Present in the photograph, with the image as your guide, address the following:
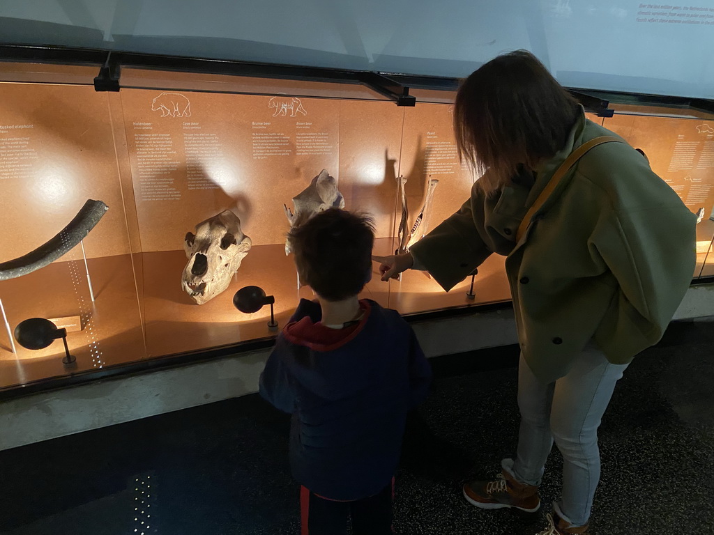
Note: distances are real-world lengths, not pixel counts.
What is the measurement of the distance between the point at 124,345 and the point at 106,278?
0.36 meters

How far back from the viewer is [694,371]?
3.02 meters

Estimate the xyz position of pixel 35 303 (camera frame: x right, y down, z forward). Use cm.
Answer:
(-145, 16, 221)

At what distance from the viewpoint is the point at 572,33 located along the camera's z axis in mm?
2902

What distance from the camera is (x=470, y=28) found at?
108 inches

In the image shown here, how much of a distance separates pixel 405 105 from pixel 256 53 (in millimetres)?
824

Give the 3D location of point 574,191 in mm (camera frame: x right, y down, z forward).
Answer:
(580, -203, 1308)

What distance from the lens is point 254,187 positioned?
8.07 feet

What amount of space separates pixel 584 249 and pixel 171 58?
6.37 feet

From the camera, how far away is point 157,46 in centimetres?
227

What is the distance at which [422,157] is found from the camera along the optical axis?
251 centimetres

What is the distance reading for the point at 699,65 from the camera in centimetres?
317

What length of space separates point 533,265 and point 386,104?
1207 mm

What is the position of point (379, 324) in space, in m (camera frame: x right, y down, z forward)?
(0.06, 0.15, 1.26)

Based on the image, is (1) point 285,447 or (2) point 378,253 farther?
(2) point 378,253

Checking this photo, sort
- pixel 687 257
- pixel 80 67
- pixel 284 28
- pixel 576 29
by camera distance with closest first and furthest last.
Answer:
pixel 687 257
pixel 80 67
pixel 284 28
pixel 576 29

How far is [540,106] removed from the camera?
4.09ft

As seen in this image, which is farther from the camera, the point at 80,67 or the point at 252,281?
the point at 252,281

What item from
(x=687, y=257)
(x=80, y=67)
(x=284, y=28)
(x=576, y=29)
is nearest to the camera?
(x=687, y=257)

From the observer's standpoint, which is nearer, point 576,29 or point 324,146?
point 324,146

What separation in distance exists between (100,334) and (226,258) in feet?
2.16

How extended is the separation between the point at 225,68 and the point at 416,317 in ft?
5.21

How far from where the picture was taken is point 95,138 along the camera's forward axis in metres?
2.06
